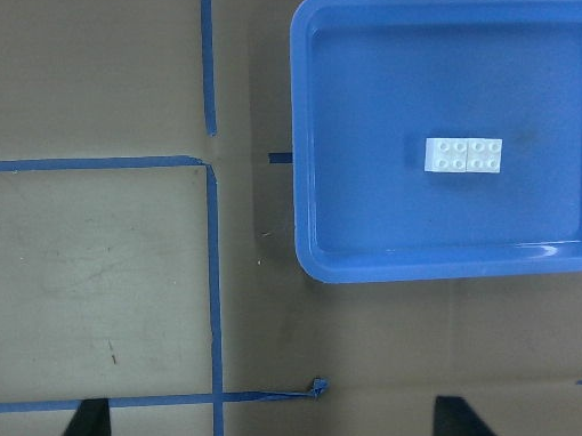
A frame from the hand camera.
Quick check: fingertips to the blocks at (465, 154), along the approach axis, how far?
0.350 meters

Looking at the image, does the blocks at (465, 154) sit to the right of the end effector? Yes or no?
yes

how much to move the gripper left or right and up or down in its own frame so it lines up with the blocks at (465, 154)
0.203 meters to the right, 0.074 meters up

